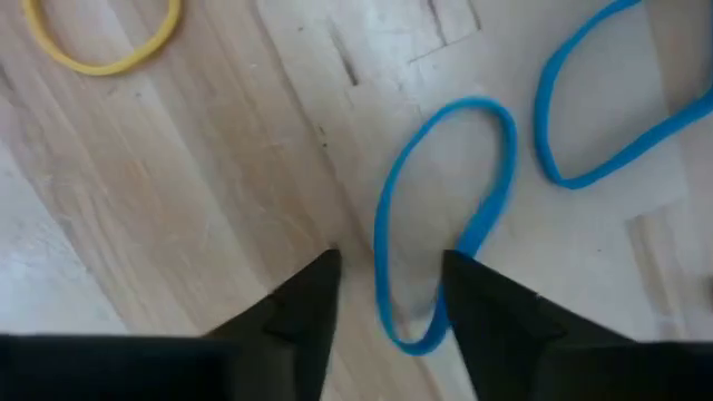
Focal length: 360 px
**Question:** Based on this photo, what's the distance between the surface at (693, 33) and the surface at (41, 159) in inches? Reply in plain English.
**Answer:** Estimated: 6.3 inches.

**Question:** the depth at the surface at (117, 183) in inches? Reply in plain English.
**Answer:** The surface at (117, 183) sits about 3.4 inches away.

**Question:** Report the depth value at the surface at (476, 69). Report lengths in inches. Reply in plain English.
**Answer:** Roughly 3.4 inches from the viewpoint.

**Question:** How far is the surface at (41, 237) away from the surface at (117, 183) in inches? Reply in plain English.
**Answer:** It comes to 1.0 inches.

**Question:** Can you estimate how far the surface at (220, 224) is from the surface at (392, 273) in inches? Reply in plain English.
**Answer:** approx 1.8 inches

**Question:** Please report the distance between the lens and the surface at (41, 159). Report lengths in inches. Reply in plain English.
**Answer:** Approximately 3.3 inches.

**Question:** Estimate depth: the surface at (220, 224). Report lengths in inches. Reply in plain English.
**Answer:** Estimated at 3.6 inches.

**Question:** the camera and the surface at (693, 33) less than 5.2 inches apart?
**Answer:** yep

